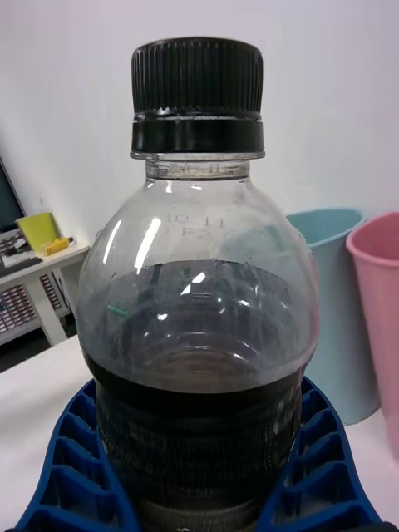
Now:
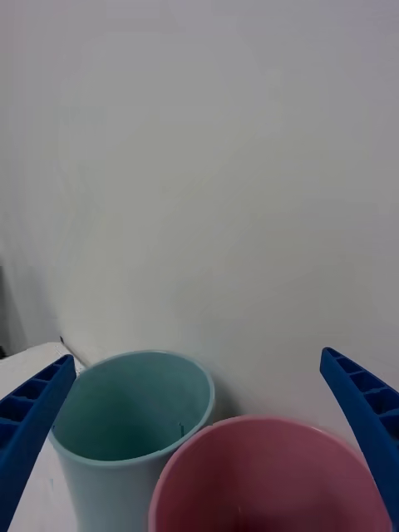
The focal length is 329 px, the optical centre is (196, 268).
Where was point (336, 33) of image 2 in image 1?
out of view
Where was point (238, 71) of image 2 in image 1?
out of view
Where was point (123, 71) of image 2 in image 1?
out of view
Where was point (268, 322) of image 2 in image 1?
out of view
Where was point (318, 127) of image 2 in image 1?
out of view
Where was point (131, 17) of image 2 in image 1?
out of view
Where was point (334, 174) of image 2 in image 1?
out of view
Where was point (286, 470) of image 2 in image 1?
out of view
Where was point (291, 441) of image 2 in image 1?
out of view
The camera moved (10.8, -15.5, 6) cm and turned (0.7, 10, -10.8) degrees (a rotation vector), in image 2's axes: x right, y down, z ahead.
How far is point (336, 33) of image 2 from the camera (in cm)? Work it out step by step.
Same point in image 1: out of view, so can't triangulate
Estimated depth ≈ 20.4 cm
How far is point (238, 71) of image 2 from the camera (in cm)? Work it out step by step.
Same point in image 1: out of view, so can't triangulate
Estimated depth ≈ 26.6 cm
